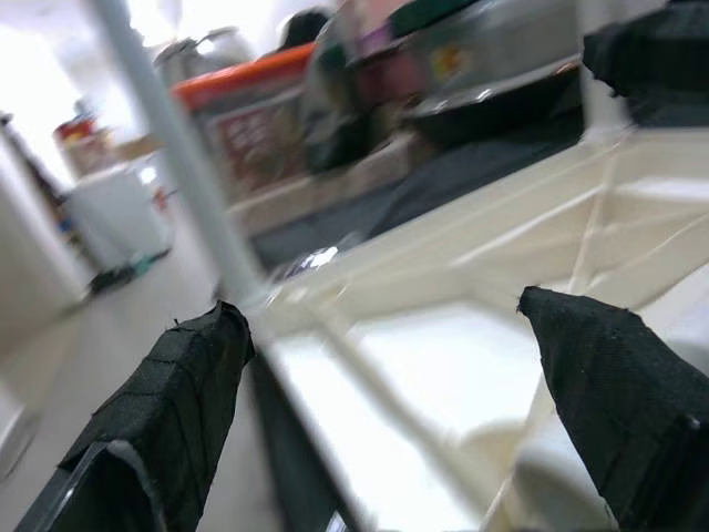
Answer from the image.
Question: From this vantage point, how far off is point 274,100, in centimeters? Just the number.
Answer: 103.3

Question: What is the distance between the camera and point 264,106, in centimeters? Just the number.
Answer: 102.9

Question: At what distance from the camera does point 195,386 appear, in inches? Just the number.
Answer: 3.0

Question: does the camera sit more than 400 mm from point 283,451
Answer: No.

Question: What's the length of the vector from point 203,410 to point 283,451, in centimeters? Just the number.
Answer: 23.3

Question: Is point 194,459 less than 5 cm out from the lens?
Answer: No.

